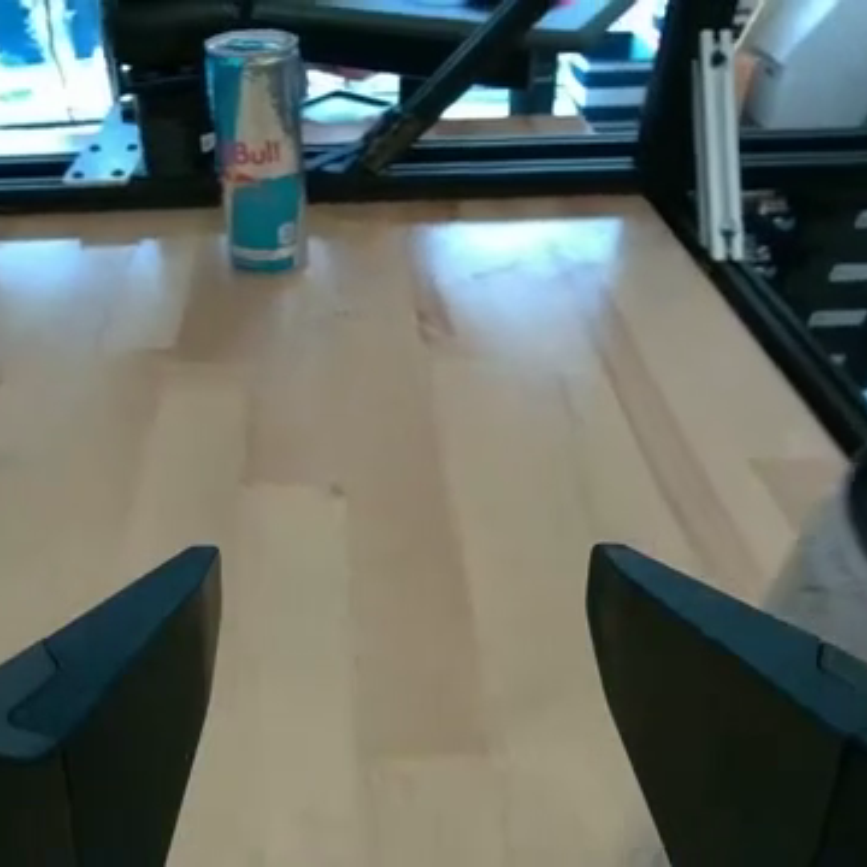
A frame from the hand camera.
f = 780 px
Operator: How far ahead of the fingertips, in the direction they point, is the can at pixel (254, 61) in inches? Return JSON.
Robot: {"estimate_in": 14.4}
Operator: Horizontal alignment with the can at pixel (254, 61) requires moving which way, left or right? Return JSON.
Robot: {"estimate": "left"}
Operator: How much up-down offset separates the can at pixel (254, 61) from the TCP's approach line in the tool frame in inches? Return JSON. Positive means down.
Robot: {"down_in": -4.1}
